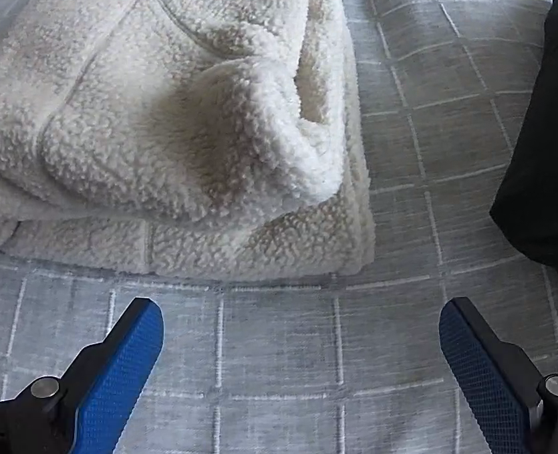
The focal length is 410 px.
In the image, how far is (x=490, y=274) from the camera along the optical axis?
0.785 feet

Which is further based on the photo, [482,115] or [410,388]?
[482,115]

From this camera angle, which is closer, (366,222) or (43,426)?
(43,426)

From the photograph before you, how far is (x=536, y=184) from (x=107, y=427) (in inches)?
8.15

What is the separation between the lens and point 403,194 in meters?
0.27

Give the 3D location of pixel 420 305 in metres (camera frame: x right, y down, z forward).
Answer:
(0.086, 0.049, 0.240)

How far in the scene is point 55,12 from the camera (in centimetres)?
22.2

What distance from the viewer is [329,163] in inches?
6.43

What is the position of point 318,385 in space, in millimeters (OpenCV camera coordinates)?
(22, 91, 224)

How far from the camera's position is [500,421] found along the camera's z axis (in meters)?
0.07

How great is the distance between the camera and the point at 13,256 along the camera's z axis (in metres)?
0.26

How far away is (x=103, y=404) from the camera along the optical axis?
0.08 meters

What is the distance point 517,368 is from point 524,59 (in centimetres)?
33.6

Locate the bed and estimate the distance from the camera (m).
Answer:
(440, 97), 0.303 m

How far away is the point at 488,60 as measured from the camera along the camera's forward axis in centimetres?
30.7

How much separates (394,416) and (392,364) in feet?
0.10

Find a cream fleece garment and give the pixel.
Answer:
(166,118)

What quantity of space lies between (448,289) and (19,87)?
0.28m

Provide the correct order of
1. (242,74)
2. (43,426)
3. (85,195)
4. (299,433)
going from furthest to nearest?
(299,433), (85,195), (242,74), (43,426)
